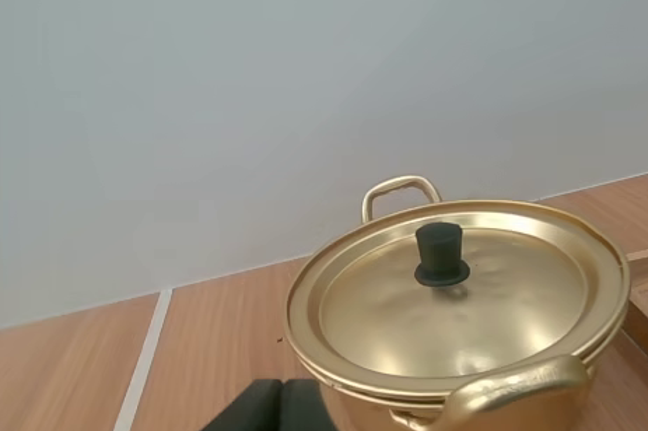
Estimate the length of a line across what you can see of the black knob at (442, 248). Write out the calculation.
Actual size: about 3.1 cm
Edge pixels: (442, 223), (442, 286)
Size in pixels = 286 - 223 = 63 px
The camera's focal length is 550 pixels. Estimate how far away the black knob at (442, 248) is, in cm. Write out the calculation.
Distance from the camera = focal length * actual size / size in pixels = 550 * 3.1 / 63 = 27.1 cm
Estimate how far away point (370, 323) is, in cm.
26.1
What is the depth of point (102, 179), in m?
0.438
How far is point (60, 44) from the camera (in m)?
0.382
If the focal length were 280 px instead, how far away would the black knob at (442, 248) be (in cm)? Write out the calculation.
Distance from the camera = focal length * actual size / size in pixels = 280 * 3.1 / 63 = 13.8 cm
